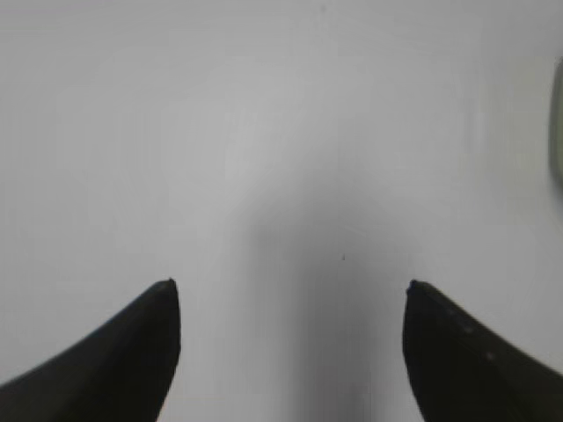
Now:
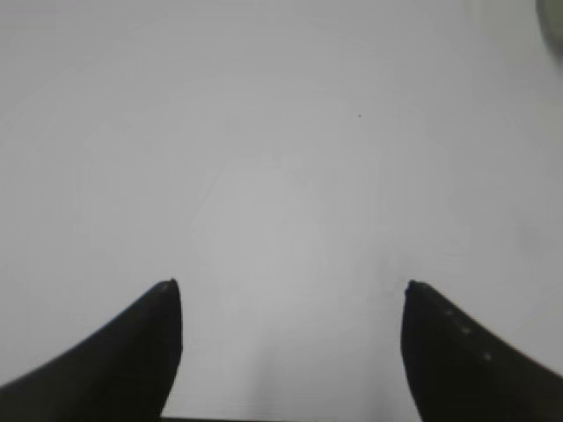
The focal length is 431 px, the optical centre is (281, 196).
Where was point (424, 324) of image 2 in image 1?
on the gripper
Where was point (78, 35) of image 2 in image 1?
[49, 191]
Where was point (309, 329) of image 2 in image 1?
out of view
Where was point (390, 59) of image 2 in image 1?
[376, 225]
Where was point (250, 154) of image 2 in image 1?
[237, 328]
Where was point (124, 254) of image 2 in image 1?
out of view
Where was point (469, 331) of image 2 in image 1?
on the gripper
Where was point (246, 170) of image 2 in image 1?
[234, 345]
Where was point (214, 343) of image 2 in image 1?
out of view
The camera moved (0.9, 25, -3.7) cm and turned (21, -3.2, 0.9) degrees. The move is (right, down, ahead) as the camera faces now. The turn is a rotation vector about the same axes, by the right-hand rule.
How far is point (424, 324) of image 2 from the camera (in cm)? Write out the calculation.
Same point in image 1: it moves with the camera, so can't triangulate
Depth by eye ≈ 10.2 cm
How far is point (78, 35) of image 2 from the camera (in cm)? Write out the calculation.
Same point in image 1: (49, 191)
Lens distortion: small
Corrected for the turn = (49, 191) rotated by (-21, 3.2, -0.9) degrees = (66, 357)
Disparity in y = 357 - 35 = 322 px
Pixels from centre = 357 - 196 = 161 px
Depth = (focal length * move down - pixels from centre * move ahead) / disparity = (431 * 25 - 161 * (-3.7)) / 322 = (10775 - (-595.7)) / 322 = 11370.7 / 322 = 35.3 cm
